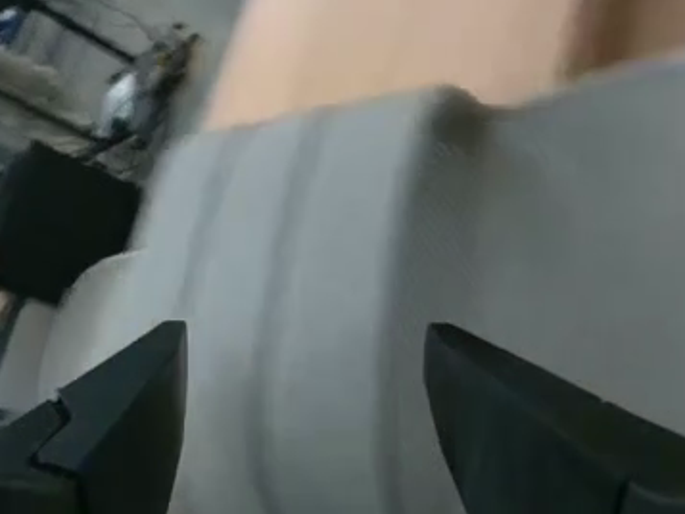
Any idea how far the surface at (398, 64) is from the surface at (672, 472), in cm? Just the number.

18.3

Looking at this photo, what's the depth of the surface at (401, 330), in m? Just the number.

0.110

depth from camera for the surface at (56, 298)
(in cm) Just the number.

226.1

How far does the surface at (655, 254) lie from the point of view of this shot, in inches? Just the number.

4.4

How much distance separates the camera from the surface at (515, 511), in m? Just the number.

0.081

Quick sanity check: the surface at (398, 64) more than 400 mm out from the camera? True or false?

false

